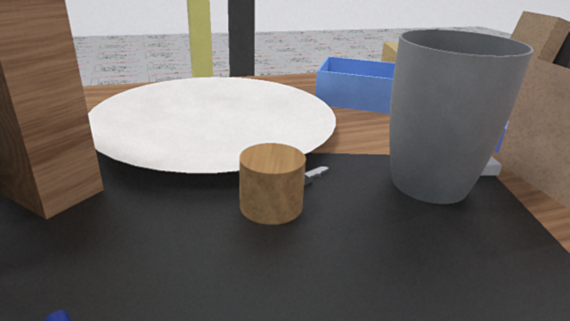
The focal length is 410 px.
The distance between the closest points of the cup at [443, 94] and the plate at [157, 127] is 5.8 cm.
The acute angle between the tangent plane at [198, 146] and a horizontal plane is 0 degrees.
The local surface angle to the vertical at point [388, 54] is 0 degrees.
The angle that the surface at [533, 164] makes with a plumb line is 0 degrees.
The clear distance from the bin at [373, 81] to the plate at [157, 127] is 1.2 cm.
